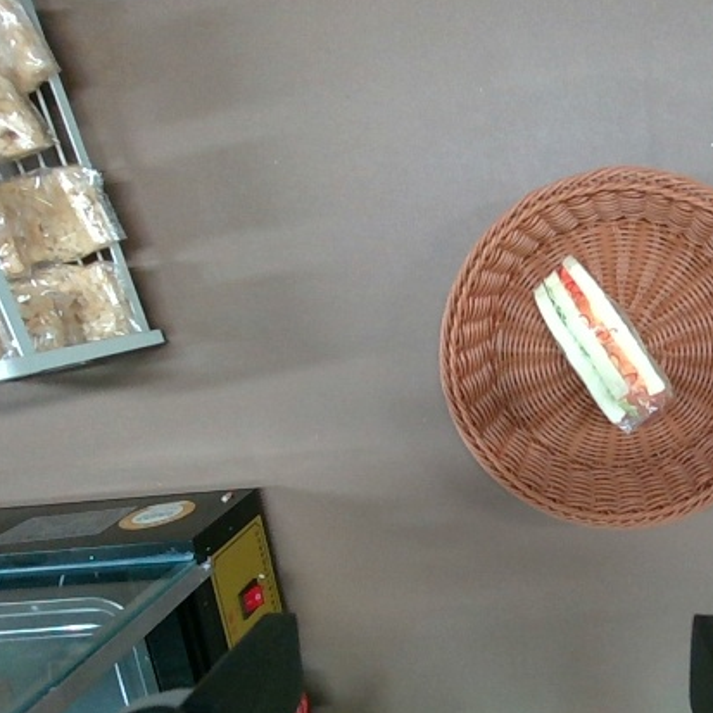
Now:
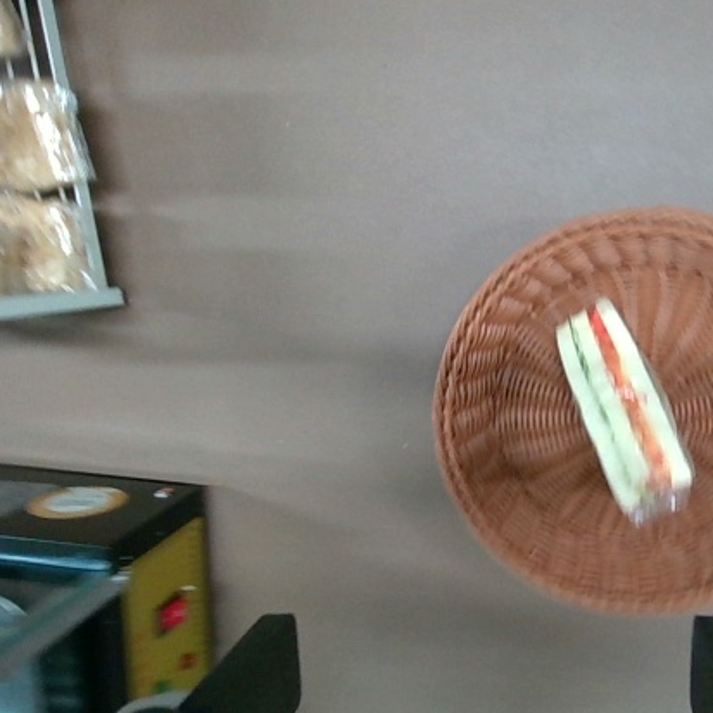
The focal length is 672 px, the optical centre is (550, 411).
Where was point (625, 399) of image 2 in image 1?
[599, 333]
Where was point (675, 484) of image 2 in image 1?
[652, 394]
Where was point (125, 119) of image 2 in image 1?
[140, 185]
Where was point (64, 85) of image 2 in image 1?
[88, 165]
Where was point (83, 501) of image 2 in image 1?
[162, 513]
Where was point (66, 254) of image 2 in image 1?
[113, 305]
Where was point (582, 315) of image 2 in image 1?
[553, 274]
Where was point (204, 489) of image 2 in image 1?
[260, 490]
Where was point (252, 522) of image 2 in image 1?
[306, 512]
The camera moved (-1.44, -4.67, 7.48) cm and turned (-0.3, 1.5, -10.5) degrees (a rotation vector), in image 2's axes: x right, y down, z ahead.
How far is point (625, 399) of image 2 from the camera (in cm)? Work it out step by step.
Same point in image 1: (599, 333)
Lens distortion: small
Corrected for the turn = (599, 333) rotated by (0.3, -1.5, 10.5) degrees = (595, 338)
Parallax in y = 338 − 399 = -61 px
Pixels from centre = 338 − 411 = -73 px
Depth = (focal length × move down − pixels from centre × move ahead) ÷ parallax = (672 × (-4.67) − (-73) × 7.48) ÷ (-61) = (-3138.24 − (-546.04)) ÷ (-61) = -2592.2 ÷ (-61) = 42.5 cm
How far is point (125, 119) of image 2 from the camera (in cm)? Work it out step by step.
Same point in image 1: (140, 185)
Lens distortion: small
Corrected for the turn = (140, 185) rotated by (0.3, -1.5, 10.5) degrees = (164, 104)
Parallax in x = 164 − 125 = 39 px
Pixels from centre = 164 − 550 = -386 px
Depth = (focal length × move right − pixels from centre × move ahead) ÷ parallax = (672 × (-1.44) − (-386) × 7.48) ÷ 39 = (-967.68 − (-2887.28)) ÷ 39 = 1919.6 ÷ 39 = 49.2 cm
